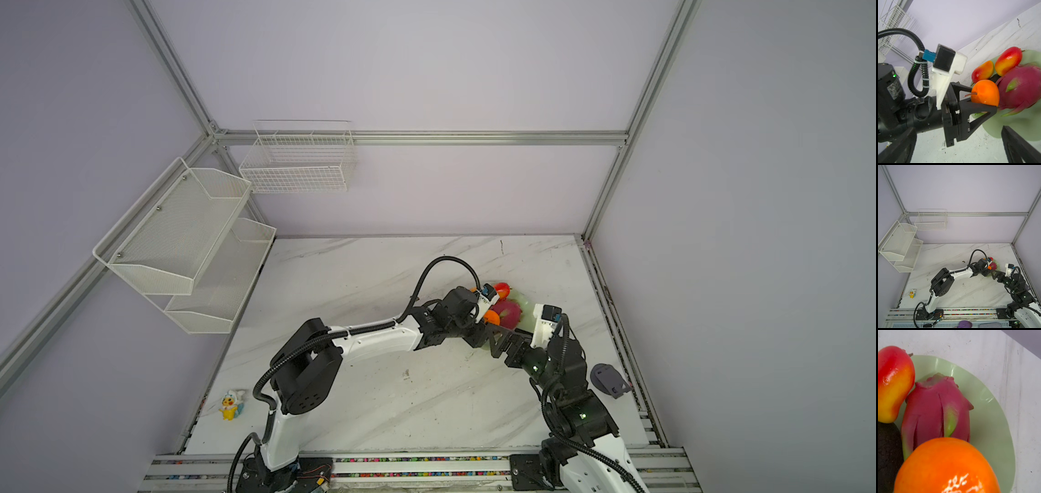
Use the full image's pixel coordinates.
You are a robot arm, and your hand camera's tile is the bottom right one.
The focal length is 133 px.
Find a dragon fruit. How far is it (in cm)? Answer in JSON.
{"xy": [936, 411], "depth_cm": 13.8}
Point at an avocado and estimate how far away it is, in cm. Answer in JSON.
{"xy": [880, 460], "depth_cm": 14.0}
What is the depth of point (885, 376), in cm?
13.9
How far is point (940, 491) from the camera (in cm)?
6.1
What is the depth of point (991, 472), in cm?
7.2
